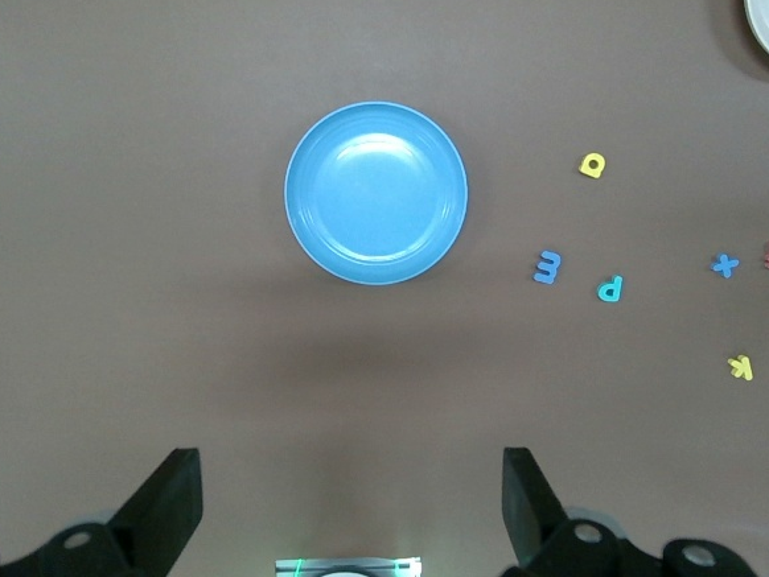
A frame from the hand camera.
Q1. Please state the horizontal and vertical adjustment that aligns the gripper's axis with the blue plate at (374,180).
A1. left 0.3 cm, then up 12.1 cm

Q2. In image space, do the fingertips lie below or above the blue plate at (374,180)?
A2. below

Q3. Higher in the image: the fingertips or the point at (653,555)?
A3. the fingertips

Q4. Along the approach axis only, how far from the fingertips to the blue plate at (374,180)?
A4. ~41.8 cm

